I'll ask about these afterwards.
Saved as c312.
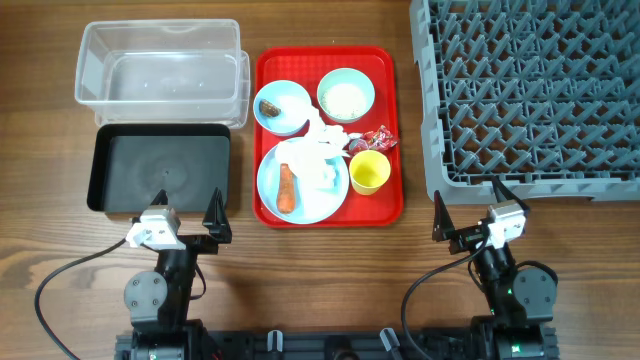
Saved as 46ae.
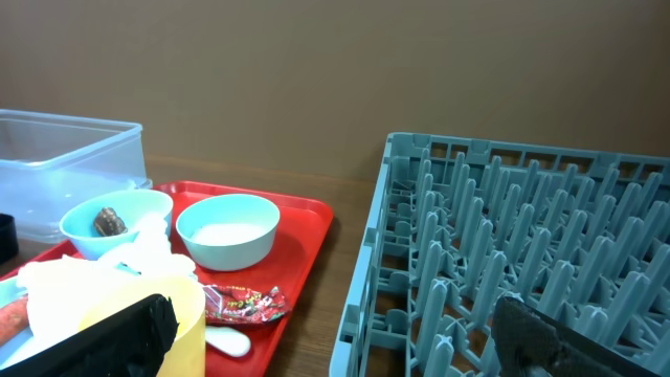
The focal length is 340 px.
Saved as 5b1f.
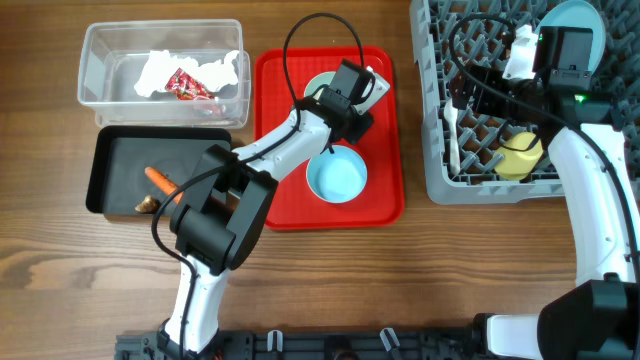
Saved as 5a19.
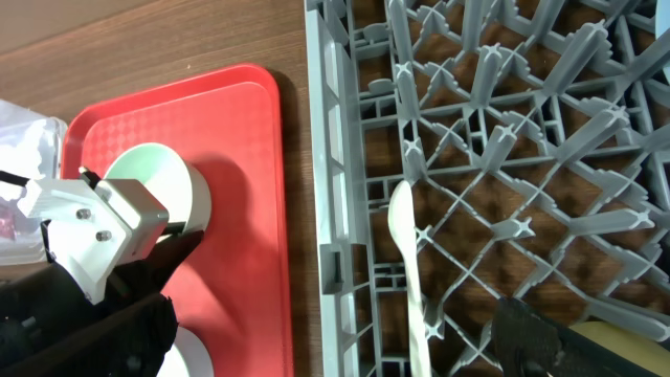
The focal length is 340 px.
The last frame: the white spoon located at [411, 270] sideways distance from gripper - Right by 5.6 centimeters
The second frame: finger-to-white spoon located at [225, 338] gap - 23.6 centimeters
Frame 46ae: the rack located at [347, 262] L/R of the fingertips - Right
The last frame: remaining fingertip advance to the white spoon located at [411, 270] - 12.3 centimeters
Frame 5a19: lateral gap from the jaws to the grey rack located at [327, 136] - Left by 0.4 centimeters
